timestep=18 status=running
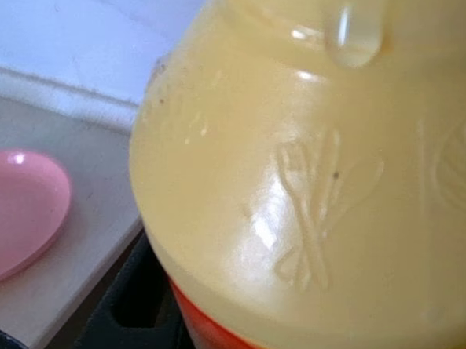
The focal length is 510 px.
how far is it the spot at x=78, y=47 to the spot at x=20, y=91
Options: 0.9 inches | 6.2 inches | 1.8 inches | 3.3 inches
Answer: 6.2 inches
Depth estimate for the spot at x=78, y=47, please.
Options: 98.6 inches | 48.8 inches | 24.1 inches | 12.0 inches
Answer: 24.1 inches
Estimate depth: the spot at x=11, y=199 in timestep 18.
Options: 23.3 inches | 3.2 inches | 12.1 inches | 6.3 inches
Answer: 23.3 inches
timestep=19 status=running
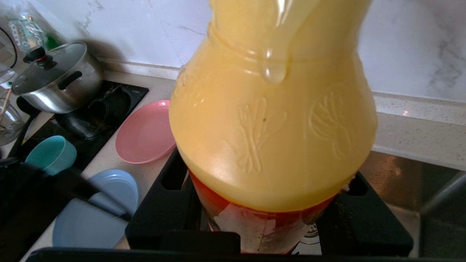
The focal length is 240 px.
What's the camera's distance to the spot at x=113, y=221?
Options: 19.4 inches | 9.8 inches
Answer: 19.4 inches
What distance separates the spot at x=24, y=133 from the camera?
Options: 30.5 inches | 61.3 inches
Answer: 30.5 inches
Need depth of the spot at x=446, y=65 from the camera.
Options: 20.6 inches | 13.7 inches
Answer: 13.7 inches
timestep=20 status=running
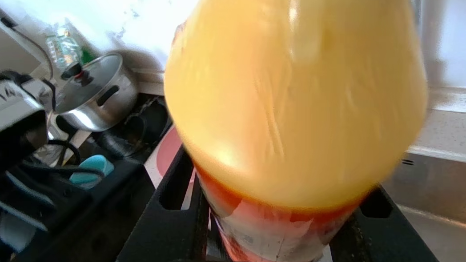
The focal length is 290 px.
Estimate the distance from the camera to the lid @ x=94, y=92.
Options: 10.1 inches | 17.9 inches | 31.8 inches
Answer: 31.8 inches
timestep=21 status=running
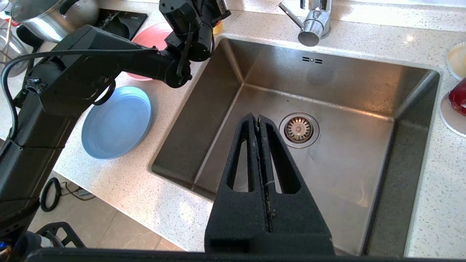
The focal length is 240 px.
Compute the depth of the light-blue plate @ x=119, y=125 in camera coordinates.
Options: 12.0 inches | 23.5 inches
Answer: 23.5 inches
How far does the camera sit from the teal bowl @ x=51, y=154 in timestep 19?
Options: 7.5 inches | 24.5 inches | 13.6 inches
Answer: 24.5 inches
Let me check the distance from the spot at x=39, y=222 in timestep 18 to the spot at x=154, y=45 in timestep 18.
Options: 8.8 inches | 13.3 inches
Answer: 8.8 inches
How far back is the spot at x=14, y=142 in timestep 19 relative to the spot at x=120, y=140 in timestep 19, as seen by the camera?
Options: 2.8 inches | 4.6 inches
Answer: 4.6 inches
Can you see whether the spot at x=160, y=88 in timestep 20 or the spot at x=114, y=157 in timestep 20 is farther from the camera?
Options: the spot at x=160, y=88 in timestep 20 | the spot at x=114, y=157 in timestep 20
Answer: the spot at x=160, y=88 in timestep 20
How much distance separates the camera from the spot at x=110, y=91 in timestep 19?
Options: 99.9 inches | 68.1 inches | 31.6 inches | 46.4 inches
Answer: 31.6 inches
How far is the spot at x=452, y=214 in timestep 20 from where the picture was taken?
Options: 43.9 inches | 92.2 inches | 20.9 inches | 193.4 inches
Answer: 20.9 inches
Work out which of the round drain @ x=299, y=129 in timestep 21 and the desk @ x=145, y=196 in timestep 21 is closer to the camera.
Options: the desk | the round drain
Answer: the desk
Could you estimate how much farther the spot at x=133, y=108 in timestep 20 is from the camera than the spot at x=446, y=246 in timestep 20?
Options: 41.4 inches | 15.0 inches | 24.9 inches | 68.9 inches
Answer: 15.0 inches
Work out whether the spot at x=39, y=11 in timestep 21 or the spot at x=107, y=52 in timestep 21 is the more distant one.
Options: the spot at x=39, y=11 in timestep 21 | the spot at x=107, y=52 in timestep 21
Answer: the spot at x=39, y=11 in timestep 21
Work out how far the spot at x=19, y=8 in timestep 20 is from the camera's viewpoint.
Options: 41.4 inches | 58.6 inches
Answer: 41.4 inches
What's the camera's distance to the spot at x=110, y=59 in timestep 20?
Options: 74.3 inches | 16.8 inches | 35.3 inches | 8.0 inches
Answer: 35.3 inches
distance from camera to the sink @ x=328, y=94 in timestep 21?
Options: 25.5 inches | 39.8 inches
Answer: 25.5 inches
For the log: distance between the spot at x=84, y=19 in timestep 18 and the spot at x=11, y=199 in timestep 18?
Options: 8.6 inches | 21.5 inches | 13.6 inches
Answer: 8.6 inches
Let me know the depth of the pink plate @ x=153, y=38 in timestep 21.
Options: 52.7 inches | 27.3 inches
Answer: 27.3 inches
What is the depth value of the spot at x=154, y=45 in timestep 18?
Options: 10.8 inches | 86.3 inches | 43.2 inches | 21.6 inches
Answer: 21.6 inches
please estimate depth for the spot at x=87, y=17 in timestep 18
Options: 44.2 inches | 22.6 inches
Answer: 22.6 inches
